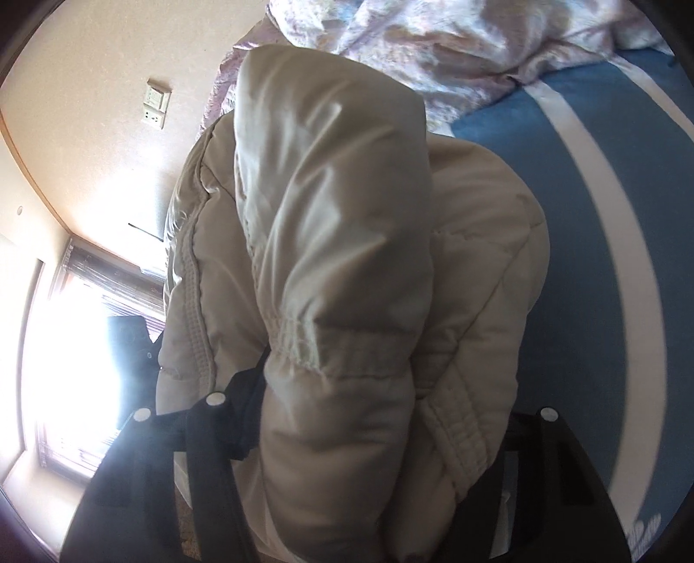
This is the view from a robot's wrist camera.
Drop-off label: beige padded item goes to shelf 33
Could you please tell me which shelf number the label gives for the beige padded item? Shelf 33.
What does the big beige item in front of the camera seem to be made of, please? It seems to be made of smooth, padded fabric with stitched seams.
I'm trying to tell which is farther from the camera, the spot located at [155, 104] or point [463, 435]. spot located at [155, 104]
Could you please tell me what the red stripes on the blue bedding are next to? The stripes on the blue bedding are actually white, and they run beside the beige padded item.
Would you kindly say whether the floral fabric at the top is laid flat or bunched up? The floral fabric is bunched up and wrinkled.
